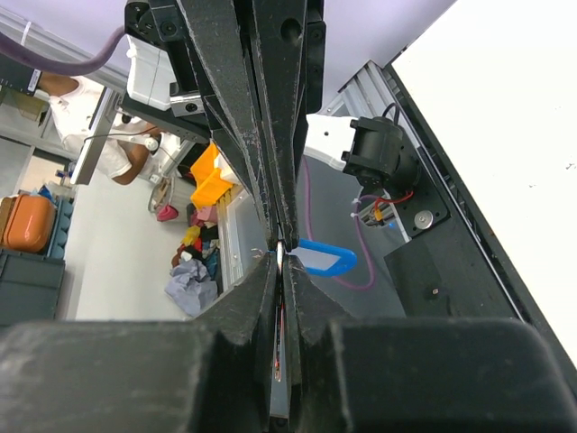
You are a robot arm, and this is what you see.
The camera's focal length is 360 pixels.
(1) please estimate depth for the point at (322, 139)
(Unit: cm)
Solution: 48.2 centimeters
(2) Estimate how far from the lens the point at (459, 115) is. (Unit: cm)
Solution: 54.2 centimeters
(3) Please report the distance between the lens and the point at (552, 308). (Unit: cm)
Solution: 38.9 centimeters
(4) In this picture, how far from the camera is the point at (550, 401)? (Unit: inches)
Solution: 1.1 inches
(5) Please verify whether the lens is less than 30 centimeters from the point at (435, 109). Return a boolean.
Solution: False
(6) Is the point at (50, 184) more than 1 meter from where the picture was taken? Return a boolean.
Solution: True
